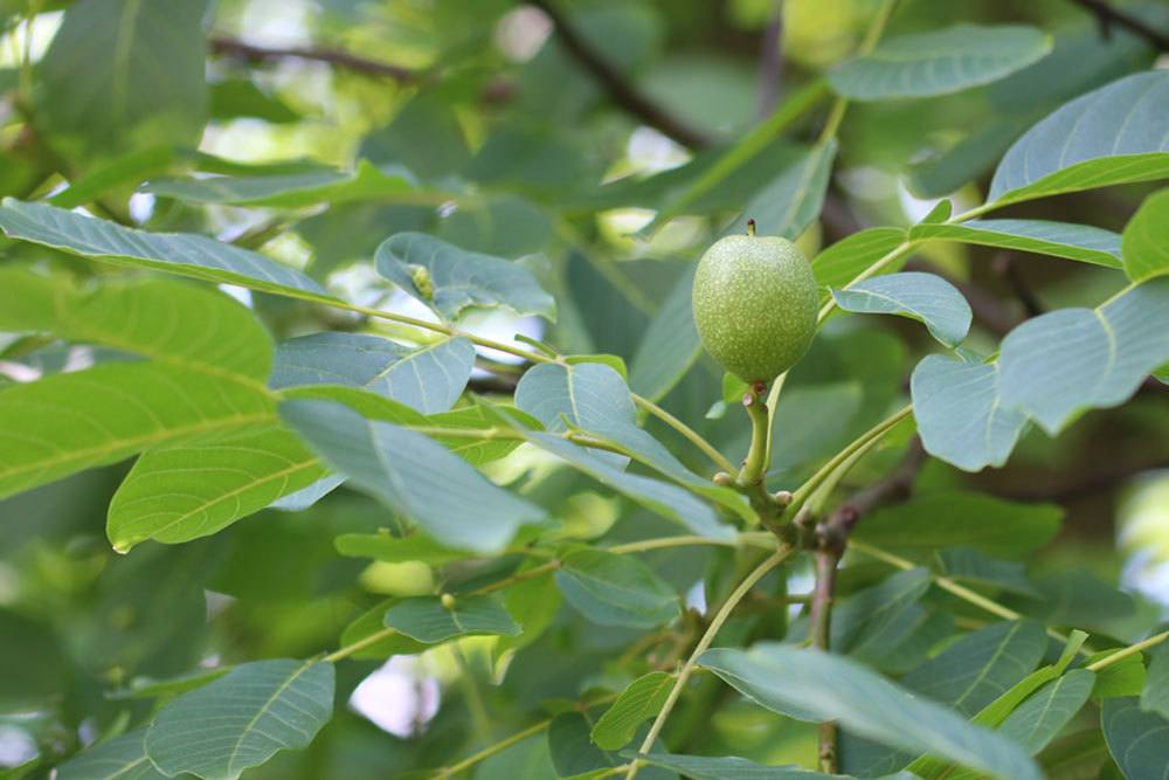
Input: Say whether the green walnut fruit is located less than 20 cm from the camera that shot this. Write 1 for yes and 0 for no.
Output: 0
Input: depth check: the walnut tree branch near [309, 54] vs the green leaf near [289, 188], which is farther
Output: the walnut tree branch
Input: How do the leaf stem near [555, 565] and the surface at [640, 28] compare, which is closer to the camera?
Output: the leaf stem near [555, 565]
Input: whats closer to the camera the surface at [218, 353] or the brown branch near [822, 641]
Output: the surface at [218, 353]
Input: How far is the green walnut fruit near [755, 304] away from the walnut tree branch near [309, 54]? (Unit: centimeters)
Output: ~52.3 cm
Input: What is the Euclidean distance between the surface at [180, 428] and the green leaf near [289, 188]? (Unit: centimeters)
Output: ~22.2 cm
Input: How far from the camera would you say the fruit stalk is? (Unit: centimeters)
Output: ~49.2 cm
